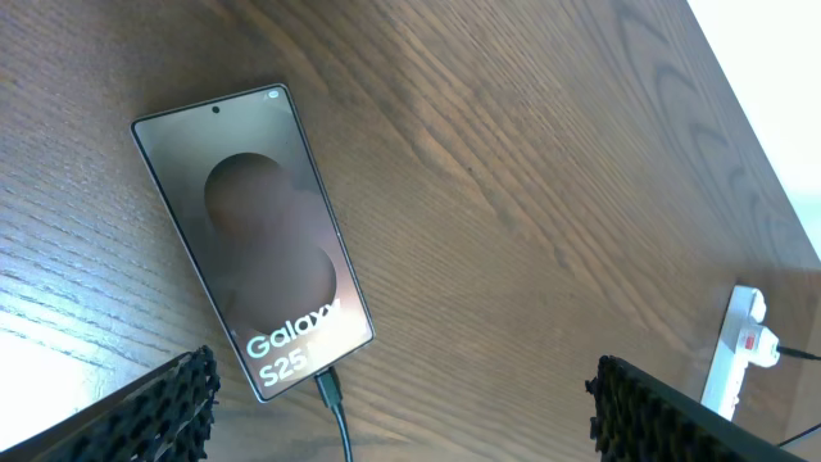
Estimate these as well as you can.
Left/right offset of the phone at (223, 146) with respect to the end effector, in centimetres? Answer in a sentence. Seen from the wrist camera, the phone at (223, 146) is offset from the fingertips by 10 cm left.
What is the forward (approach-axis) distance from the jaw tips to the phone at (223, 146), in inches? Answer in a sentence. The forward offset of the phone at (223, 146) from the gripper's fingertips along the gripper's axis is 5 in.
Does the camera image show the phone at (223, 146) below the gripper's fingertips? No.
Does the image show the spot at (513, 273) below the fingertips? No.
